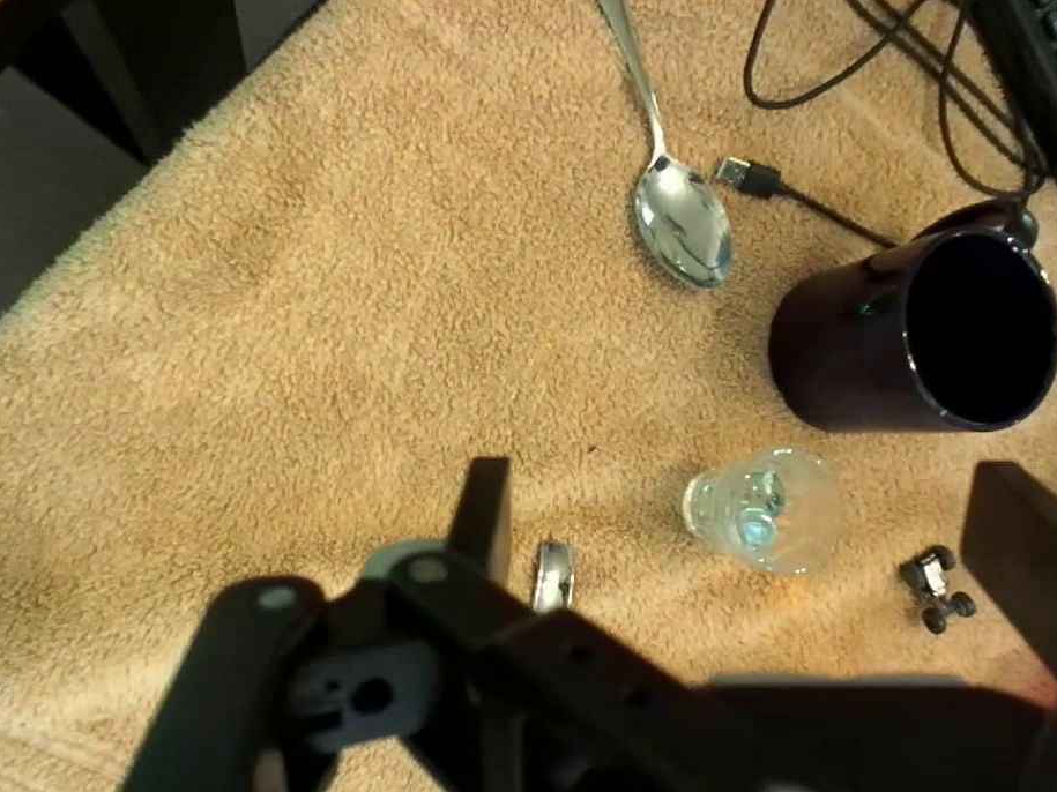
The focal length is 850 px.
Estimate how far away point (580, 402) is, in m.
0.376
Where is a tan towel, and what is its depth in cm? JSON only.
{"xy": [360, 305], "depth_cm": 34.9}
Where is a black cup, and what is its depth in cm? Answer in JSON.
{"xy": [940, 359], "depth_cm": 40.4}
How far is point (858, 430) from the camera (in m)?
0.394
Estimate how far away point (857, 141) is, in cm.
42.4
